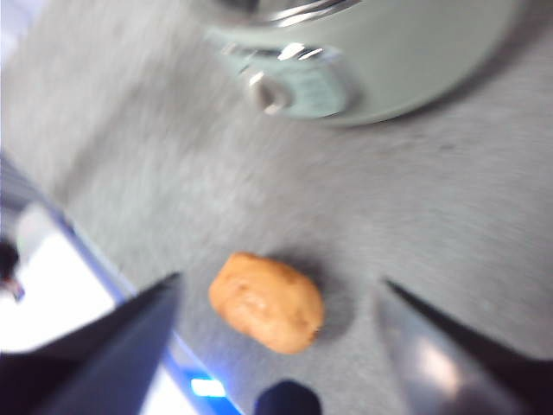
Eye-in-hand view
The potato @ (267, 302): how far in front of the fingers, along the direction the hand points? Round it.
4 inches
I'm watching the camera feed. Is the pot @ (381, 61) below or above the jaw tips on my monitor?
above
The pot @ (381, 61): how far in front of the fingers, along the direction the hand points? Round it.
6 inches
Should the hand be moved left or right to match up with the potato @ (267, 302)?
left
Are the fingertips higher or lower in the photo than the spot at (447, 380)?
higher
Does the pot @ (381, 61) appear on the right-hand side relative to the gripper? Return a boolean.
true
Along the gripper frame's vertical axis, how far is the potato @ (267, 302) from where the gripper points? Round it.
down by 3 inches
